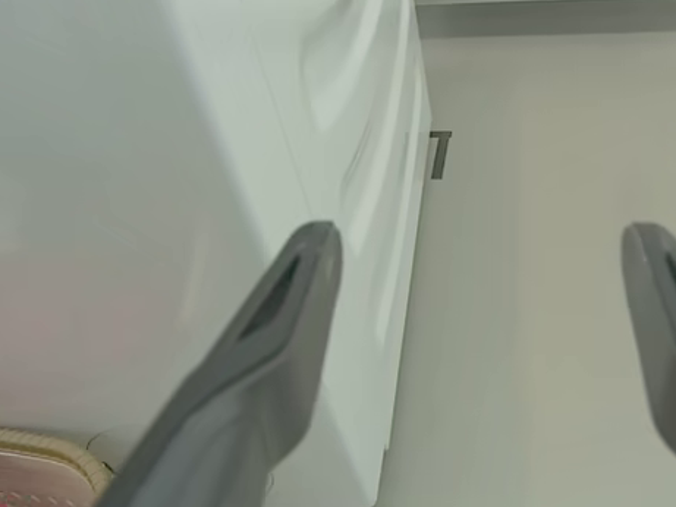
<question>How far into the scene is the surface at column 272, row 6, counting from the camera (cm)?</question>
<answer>32.2</answer>
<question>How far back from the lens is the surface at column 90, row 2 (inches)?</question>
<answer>9.3</answer>
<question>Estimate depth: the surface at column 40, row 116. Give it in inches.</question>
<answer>10.7</answer>
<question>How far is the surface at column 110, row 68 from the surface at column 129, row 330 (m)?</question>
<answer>0.148</answer>
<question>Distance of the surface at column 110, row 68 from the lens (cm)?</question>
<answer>25.3</answer>
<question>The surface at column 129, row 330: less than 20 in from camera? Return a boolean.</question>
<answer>True</answer>
